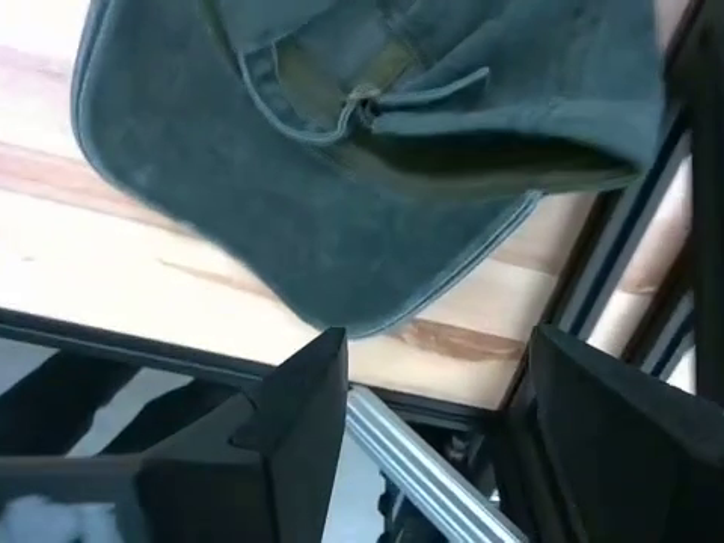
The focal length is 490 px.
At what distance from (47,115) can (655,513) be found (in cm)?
27.0

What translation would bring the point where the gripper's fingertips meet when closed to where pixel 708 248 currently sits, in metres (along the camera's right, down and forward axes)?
(0.096, -0.025, 0.046)

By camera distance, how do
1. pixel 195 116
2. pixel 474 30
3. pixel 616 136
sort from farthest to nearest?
pixel 195 116 → pixel 474 30 → pixel 616 136

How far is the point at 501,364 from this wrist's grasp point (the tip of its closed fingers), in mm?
188

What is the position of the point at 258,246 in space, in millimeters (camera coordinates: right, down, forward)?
(-51, -13, 250)

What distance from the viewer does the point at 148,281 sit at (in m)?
0.273

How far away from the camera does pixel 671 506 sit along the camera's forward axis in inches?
2.27

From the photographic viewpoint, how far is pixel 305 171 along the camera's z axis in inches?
9.22

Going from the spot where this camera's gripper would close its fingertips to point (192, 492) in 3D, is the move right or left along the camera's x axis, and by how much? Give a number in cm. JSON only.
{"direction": "left", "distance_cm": 3.4}

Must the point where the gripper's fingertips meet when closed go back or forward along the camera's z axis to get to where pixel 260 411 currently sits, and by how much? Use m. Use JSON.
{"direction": "back", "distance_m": 0.038}

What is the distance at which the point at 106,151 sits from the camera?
22.3cm

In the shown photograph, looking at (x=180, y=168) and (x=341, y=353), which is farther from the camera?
(x=180, y=168)

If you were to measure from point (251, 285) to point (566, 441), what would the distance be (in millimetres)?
209

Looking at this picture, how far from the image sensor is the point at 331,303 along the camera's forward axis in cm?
25.3

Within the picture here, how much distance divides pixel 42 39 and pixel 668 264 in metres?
0.310

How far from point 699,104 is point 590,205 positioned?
67 mm

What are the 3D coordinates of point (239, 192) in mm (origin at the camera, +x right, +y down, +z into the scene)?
(-58, -38, 240)

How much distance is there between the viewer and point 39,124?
0.773 feet

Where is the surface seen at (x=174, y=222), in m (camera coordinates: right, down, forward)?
(-0.094, -0.025, 0.255)

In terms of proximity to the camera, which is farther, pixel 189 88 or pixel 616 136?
pixel 189 88

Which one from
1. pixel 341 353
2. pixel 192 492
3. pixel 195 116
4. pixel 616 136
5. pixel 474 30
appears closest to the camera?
pixel 192 492

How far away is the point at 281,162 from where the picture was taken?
0.765 ft

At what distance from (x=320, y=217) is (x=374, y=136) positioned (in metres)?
0.055

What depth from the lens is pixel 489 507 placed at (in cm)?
23.2

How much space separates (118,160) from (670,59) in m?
0.245

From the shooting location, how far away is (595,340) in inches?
10.29
